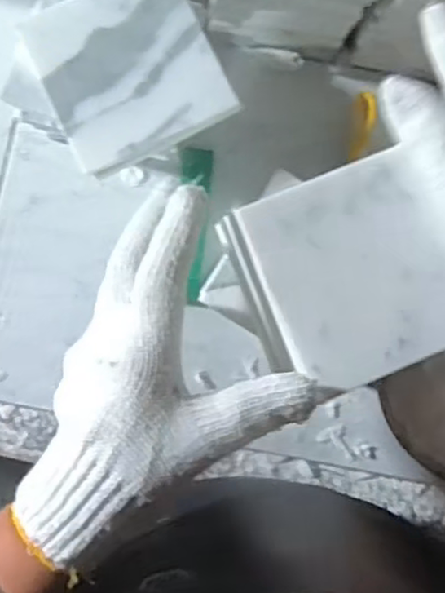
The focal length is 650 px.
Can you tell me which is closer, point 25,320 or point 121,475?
point 121,475

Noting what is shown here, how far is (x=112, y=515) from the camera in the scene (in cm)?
29.4

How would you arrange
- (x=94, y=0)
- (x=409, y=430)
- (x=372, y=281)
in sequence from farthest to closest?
(x=409, y=430), (x=94, y=0), (x=372, y=281)

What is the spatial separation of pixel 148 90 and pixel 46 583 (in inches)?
10.28

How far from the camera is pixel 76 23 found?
0.369 meters

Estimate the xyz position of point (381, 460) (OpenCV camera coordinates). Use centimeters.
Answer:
(11.8, 12.0, 50.2)

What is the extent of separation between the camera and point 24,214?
487 millimetres

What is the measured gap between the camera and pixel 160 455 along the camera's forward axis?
29.1 cm

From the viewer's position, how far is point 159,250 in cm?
30.6

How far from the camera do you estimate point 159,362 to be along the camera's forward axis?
297 millimetres

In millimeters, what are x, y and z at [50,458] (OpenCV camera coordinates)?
(-81, 75, 310)

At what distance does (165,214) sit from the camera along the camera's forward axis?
318 millimetres

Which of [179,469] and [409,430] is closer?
[179,469]

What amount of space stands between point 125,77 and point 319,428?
0.950 feet

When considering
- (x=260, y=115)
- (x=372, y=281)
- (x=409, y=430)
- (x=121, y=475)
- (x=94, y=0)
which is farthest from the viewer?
(x=260, y=115)

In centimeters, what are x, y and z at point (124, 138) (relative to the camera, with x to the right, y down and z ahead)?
(-5.8, -9.3, 37.3)

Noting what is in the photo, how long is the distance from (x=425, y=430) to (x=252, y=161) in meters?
0.233

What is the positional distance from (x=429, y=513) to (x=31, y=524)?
0.327 meters

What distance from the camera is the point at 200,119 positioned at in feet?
1.241

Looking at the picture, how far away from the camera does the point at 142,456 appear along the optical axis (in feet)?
0.951

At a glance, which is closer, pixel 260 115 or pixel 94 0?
pixel 94 0

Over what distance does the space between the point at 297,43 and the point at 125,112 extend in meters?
0.180

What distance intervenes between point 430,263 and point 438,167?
4.8 cm
